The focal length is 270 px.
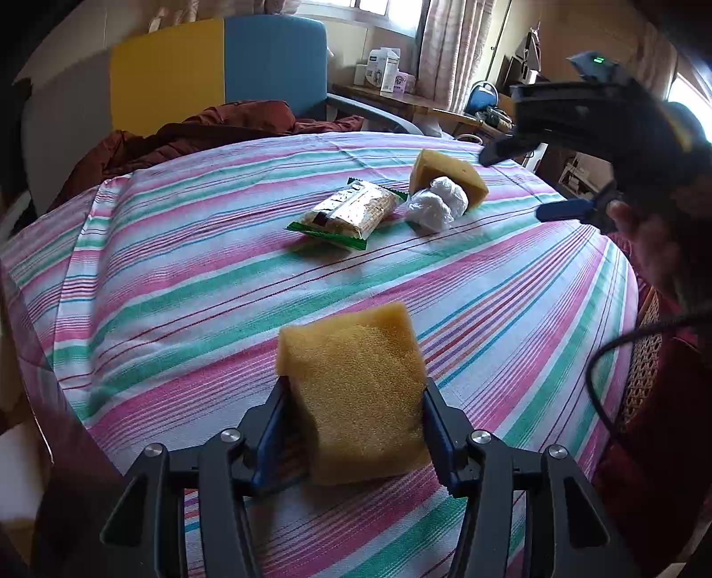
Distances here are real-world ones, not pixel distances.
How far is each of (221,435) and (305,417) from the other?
0.034 m

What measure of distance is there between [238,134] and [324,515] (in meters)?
0.523

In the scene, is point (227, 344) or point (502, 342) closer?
point (227, 344)

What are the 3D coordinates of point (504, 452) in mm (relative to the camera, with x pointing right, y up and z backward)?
(45, -42, -64)

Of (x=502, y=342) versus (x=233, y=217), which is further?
(x=233, y=217)

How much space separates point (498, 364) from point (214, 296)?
0.604 feet

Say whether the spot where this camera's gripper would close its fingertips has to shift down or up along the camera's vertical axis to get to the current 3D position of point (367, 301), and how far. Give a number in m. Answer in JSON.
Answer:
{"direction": "up", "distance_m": 0.040}

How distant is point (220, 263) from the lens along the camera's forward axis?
173 mm

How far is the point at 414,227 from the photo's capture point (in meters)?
0.241

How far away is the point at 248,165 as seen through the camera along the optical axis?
28.1 centimetres

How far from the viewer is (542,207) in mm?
196

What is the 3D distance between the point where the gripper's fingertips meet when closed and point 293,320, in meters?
0.051

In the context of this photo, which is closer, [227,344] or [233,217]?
[227,344]

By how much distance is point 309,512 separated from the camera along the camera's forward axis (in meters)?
0.091

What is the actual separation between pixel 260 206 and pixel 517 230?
0.297 metres

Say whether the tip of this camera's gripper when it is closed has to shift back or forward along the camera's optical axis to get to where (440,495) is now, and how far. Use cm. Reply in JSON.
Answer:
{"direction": "back", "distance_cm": 2.9}

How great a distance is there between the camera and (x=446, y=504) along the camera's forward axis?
0.323 ft

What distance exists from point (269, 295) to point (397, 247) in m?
0.110

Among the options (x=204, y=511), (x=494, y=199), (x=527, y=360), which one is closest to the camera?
(x=204, y=511)

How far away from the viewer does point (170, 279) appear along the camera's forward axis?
157mm

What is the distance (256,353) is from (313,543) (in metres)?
0.098

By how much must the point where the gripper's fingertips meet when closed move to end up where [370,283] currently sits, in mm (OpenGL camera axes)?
(11, 53, -52)

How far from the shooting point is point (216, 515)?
4.4cm

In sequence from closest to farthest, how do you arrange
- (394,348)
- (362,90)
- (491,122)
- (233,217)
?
(394,348)
(233,217)
(362,90)
(491,122)

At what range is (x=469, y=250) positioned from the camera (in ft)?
0.764

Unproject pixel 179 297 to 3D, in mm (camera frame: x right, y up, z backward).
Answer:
(-111, 9, -149)

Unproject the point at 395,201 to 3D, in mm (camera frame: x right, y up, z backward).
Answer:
(39, 104, -244)
